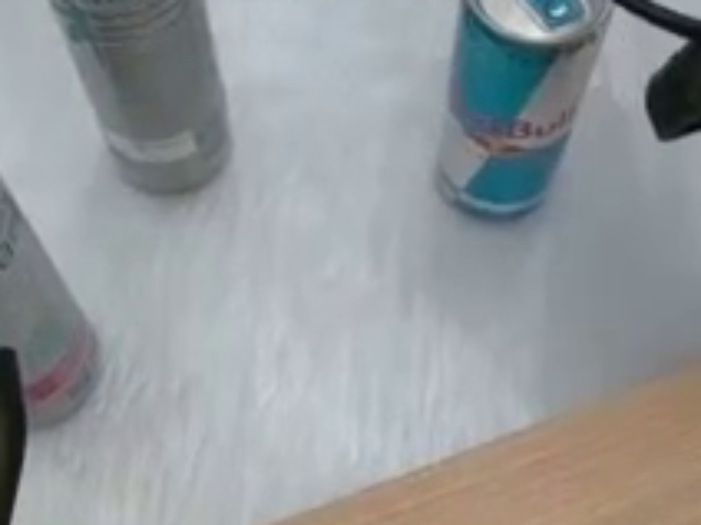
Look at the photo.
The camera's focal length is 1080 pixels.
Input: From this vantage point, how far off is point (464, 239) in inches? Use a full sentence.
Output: Point (464, 239) sits 18 inches from the camera.
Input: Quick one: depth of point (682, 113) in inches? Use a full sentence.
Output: From where the picture was taken, point (682, 113) is about 13 inches away.
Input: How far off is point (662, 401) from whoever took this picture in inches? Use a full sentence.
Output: From the lens, point (662, 401) is about 15 inches away.
